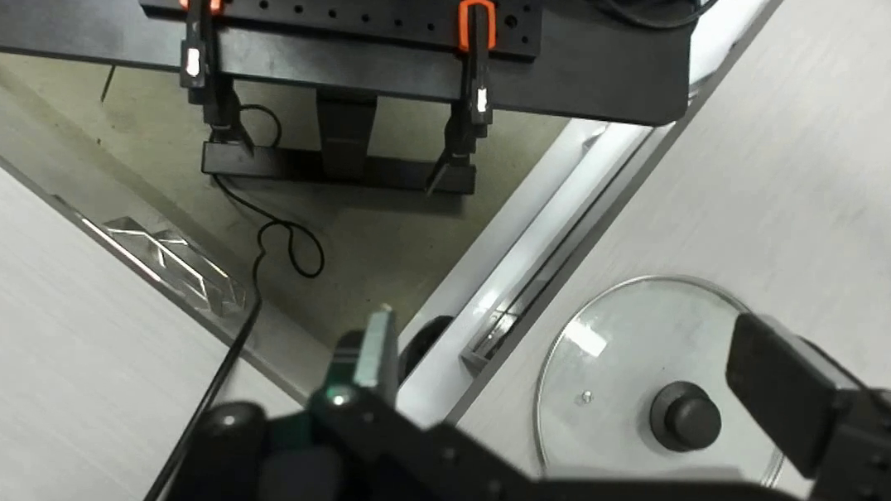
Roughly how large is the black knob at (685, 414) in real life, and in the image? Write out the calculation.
True size ≈ 6.0 cm
Opposite edges: (685, 382), (685, 450)
Apparent size = 450 - 382 = 68 px
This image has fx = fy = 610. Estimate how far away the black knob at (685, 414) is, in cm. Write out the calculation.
Depth = focal length * true size / apparent size = 610 * 6.0 / 68 = 53.8 cm
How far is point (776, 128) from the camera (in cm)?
58.6
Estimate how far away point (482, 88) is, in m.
0.460
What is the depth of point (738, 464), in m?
0.573
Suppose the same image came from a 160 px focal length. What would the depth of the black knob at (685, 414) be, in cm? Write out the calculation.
Depth = focal length * true size / apparent size = 160 * 6.0 / 68 = 14.1 cm
